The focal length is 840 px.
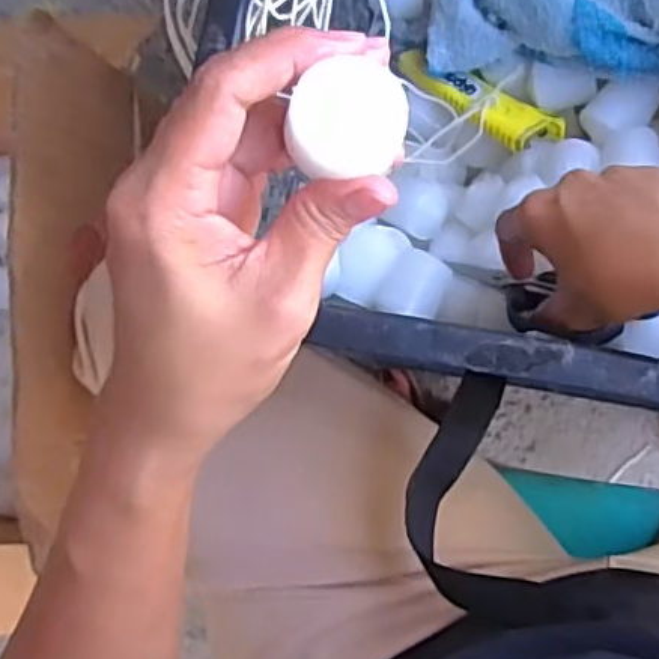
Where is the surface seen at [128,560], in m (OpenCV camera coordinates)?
(-0.065, 0.077, 0.306)

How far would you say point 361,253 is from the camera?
51.6 centimetres

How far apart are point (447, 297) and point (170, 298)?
0.880 ft

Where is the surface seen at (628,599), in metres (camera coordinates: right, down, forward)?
(0.143, 0.129, 0.394)

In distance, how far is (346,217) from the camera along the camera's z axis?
0.892ft

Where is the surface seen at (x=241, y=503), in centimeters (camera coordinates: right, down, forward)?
(-4.9, 10.2, 52.7)

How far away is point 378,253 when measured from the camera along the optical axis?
0.516 m

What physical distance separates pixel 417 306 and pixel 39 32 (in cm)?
34.1

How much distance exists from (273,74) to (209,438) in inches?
4.68

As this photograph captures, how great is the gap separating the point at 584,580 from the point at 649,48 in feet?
0.991

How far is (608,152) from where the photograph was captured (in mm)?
495

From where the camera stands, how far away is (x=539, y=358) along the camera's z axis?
1.169 ft

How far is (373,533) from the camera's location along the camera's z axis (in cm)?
48.9

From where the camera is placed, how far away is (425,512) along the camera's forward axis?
1.448 feet

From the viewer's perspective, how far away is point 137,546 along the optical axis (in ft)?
1.000

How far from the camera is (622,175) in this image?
39.1 cm

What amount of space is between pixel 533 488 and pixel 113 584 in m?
0.309
